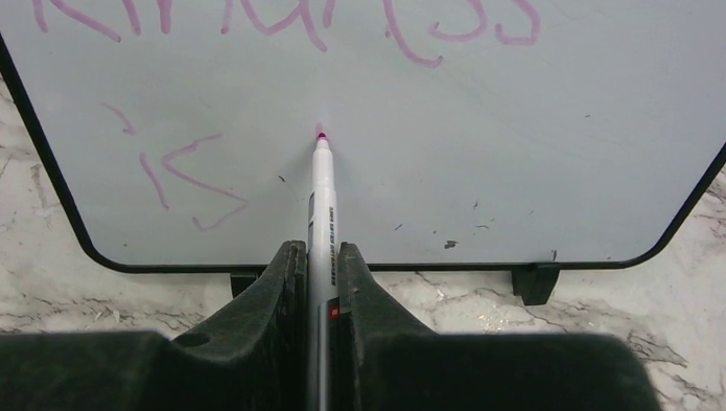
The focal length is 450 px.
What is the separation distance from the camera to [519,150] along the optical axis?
199 mm

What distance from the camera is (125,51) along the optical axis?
15.7cm

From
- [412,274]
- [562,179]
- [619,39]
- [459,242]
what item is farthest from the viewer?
[412,274]

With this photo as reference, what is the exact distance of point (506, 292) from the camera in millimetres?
275

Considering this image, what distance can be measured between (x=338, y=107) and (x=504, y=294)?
16.2 centimetres

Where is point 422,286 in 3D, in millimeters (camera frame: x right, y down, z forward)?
(35, 47, 269)

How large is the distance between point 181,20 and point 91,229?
116mm

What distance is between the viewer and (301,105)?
0.177 meters

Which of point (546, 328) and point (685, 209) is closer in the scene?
point (685, 209)

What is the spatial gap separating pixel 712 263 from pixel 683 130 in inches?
5.85

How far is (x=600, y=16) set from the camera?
163 mm

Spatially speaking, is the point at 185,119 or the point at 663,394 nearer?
the point at 185,119

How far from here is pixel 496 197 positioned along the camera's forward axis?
21.6cm

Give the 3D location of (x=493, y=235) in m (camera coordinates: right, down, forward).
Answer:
(0.066, 0.015, 0.233)

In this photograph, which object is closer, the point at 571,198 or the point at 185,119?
the point at 185,119

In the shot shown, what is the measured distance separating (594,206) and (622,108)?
0.177 feet

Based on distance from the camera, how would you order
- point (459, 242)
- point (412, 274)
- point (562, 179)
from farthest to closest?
1. point (412, 274)
2. point (459, 242)
3. point (562, 179)

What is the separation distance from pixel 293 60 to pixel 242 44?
1.9cm

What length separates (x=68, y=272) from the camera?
0.243 m

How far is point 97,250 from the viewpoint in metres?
0.219

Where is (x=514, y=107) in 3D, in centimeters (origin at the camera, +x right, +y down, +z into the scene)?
(6.1, -4.0, 18.5)

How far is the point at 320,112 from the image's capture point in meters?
0.180
